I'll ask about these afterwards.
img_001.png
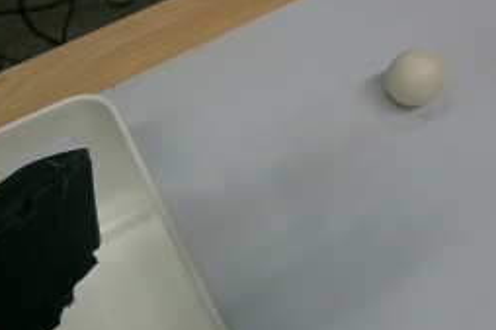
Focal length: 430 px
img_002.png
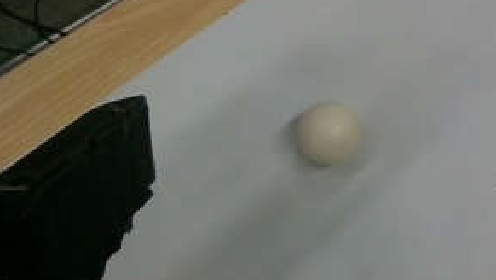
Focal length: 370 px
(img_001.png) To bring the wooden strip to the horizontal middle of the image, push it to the right.
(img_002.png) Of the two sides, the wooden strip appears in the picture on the left.
